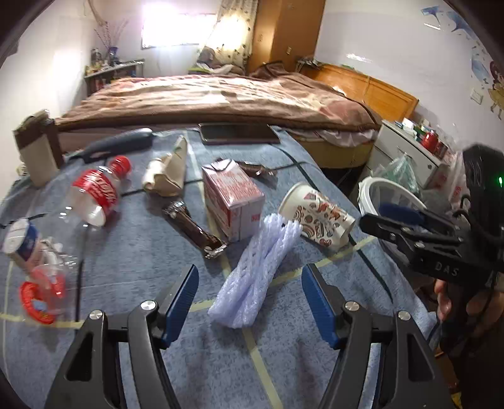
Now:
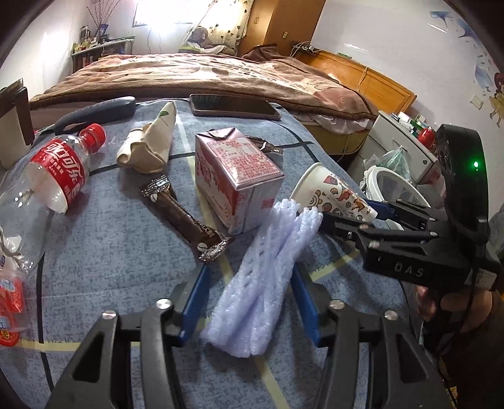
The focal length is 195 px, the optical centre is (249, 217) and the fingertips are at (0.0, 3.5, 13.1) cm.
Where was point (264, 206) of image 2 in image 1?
[253, 220]
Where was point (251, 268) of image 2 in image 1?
[246, 265]
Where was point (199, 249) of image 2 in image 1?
[205, 251]
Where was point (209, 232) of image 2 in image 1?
[213, 239]
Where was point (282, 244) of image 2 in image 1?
[270, 248]
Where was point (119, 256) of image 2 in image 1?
[147, 257]
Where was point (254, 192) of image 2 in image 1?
[243, 210]
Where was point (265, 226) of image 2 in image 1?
[257, 235]
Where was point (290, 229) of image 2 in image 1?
[276, 237]
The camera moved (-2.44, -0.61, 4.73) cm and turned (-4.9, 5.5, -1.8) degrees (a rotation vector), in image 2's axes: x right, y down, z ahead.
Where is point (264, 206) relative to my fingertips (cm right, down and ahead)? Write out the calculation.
Same point in image 1: (253, 220)
Lens distortion: small
With the camera's turn undone = (253, 220) rotated by (4.9, -5.5, 1.8) degrees = (234, 203)
Parallax in x = 234 − 264 = -30 px
Pixels from centre = 234 − 249 = -15 px
Depth = (focal length × move right − pixels from centre × move ahead) ÷ parallax = (195 × (-2.44) − (-15) × 4.73) ÷ (-30) = (-475.8 − (-70.95)) ÷ (-30) = -404.85 ÷ (-30) = 13.5 cm
Right of the camera = (x − centre x) × depth ÷ focal length = (264 − 249) × 13.5 ÷ 195 = 1.0 cm
Down from the camera = (y − centre y) × depth ÷ focal length = (206 − 217) × 13.5 ÷ 195 = -0.8 cm
From the fingertips = (right, down, depth) − fingertips = (1.0, -0.8, 13.5) − (0.0, 3.5, 13.1) = (1.0, -4.3, 0.4) cm
If I closed now, would that point be between the fingertips? no
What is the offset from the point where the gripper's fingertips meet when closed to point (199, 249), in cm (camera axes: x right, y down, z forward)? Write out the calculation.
Same point in image 1: (205, 251)
Lens distortion: small
With the camera's turn undone = (205, 251) rotated by (4.9, -5.5, 1.8) degrees = (185, 233)
Parallax in y = 233 − 249 = -16 px
Pixels from centre = 233 − 217 = 16 px
Depth = (focal length × move down − pixels from centre × move ahead) ÷ parallax = (195 × (-0.61) − 16 × 4.73) ÷ (-16) = (-118.95 − 75.68) ÷ (-16) = -194.63 ÷ (-16) = 12.2 cm
Right of the camera = (x − centre x) × depth ÷ focal length = (199 − 249) × 12.2 ÷ 195 = -3.1 cm
Down from the camera = (y − centre y) × depth ÷ focal length = (249 − 217) × 12.2 ÷ 195 = 2.0 cm
From the fingertips = (right, down, depth) − fingertips = (-3.1, 2.0, 12.2) − (0.0, 3.5, 13.1) = (-3.1, -1.5, -0.9) cm
If I closed now, would that point be between the fingertips? maybe
